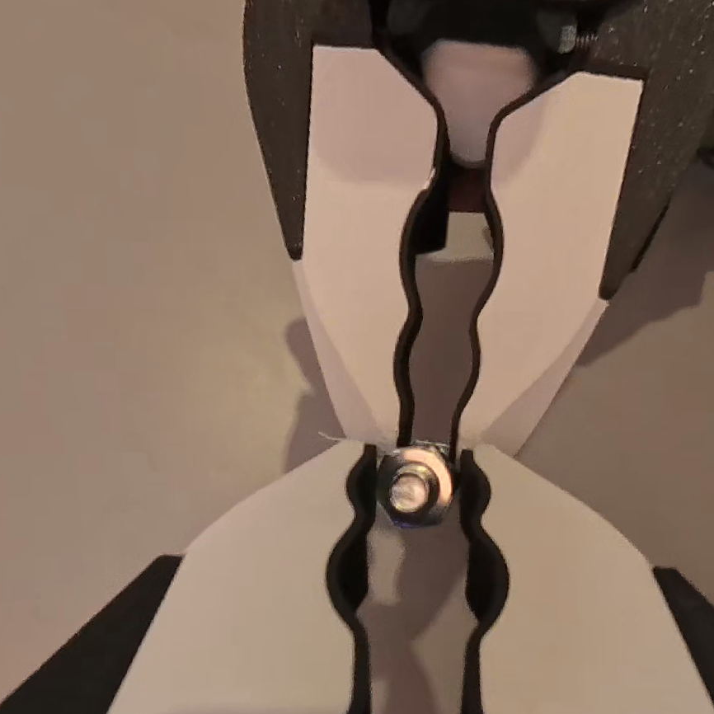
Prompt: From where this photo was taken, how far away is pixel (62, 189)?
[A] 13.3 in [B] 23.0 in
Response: A

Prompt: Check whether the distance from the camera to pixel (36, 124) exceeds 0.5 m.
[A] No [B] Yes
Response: A

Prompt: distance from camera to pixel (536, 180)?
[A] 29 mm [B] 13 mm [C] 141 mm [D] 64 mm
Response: C

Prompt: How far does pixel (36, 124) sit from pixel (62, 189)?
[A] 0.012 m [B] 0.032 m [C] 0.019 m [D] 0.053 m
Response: B

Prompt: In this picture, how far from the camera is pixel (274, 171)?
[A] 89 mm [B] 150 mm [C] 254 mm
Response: B

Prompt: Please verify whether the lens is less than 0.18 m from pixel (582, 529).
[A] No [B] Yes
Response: B

